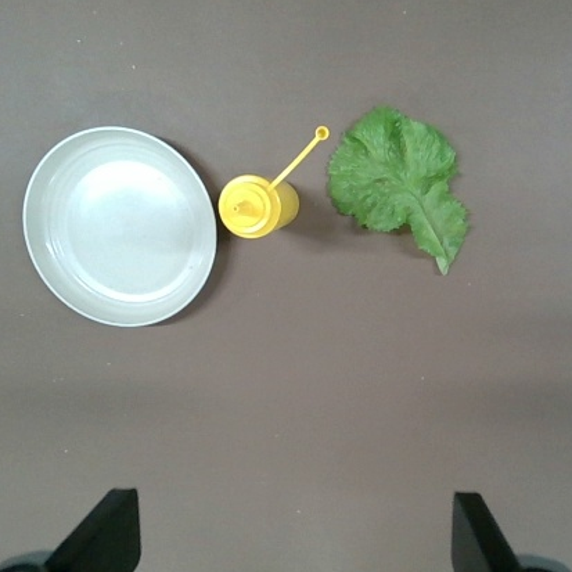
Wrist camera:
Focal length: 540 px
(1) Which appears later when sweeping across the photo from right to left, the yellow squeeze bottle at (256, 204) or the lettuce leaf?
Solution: the yellow squeeze bottle
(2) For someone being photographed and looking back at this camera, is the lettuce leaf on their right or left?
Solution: left
